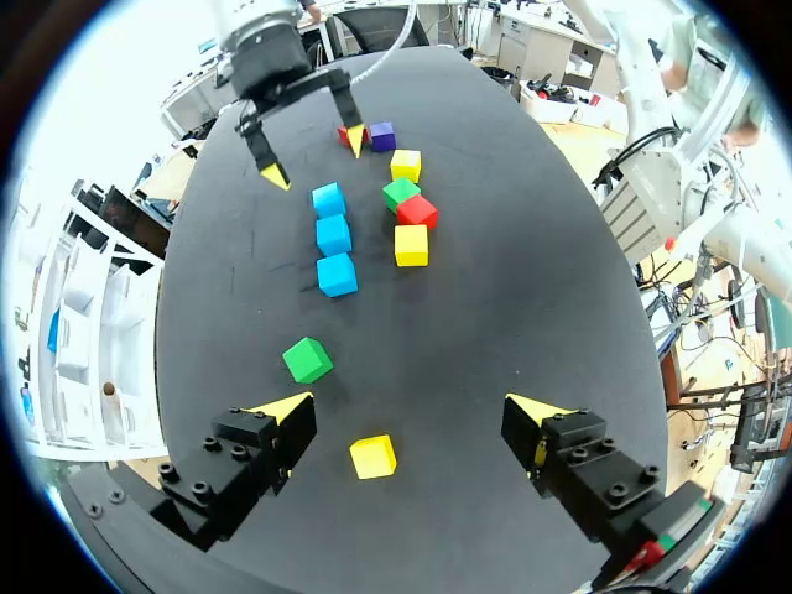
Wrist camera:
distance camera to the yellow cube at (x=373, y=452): 7 in.
